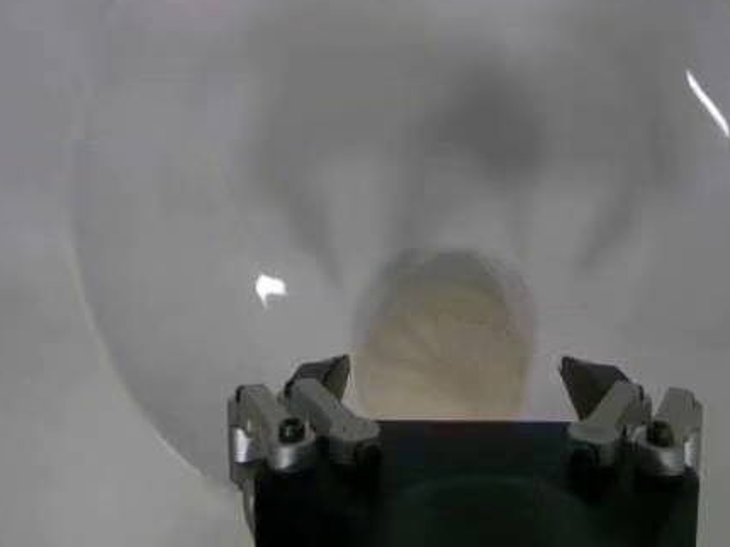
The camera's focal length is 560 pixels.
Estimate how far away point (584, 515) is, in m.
0.13
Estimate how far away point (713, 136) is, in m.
0.27
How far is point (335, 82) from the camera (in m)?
0.26
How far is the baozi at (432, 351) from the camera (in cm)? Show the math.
Real size ≈ 8.2 cm
Opposite edges: (359, 351), (528, 351)
Size in the image = 528 − 359 = 169 px
Distance = focal length × real size ÷ size in the image = 560 × 8.2 ÷ 169 = 27.2 cm
